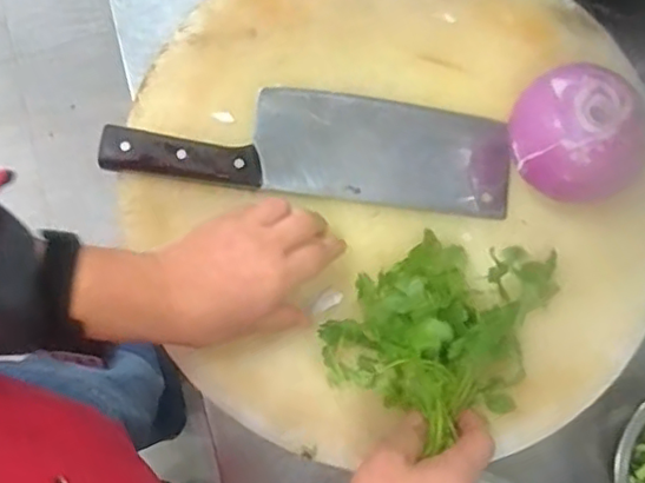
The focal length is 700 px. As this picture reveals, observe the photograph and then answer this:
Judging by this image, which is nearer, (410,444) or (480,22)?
(410,444)

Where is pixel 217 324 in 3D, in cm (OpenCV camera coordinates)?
(-6.5, 5.2, 43.5)

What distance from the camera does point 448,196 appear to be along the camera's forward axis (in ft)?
1.771

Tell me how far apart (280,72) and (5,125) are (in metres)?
1.085

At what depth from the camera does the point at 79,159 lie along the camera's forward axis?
4.755ft

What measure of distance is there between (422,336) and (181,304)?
0.495 feet

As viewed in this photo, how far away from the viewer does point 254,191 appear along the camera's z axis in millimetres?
531

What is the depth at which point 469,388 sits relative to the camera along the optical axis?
491 millimetres

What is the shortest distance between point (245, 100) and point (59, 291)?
22.8 cm

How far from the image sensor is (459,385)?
0.485 metres

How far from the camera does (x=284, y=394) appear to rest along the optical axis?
0.501m

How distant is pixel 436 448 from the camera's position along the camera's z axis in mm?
455

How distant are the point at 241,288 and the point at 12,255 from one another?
0.132 m

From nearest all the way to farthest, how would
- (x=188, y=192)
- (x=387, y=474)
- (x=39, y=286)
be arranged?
(x=39, y=286) → (x=387, y=474) → (x=188, y=192)

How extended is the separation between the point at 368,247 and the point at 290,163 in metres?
0.088

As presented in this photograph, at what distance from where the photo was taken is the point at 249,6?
1.847 feet

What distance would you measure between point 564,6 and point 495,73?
8.3 cm

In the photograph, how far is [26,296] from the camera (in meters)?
0.380

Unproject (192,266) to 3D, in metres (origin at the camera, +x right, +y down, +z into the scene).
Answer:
(-0.080, 0.016, 0.430)

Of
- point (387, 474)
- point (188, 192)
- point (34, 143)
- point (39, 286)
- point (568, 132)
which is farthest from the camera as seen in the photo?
point (34, 143)

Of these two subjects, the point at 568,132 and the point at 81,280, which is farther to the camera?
the point at 568,132

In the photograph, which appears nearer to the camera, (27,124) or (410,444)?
(410,444)

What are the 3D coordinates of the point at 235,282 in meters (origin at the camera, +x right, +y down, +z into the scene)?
(-0.053, 0.025, 0.427)
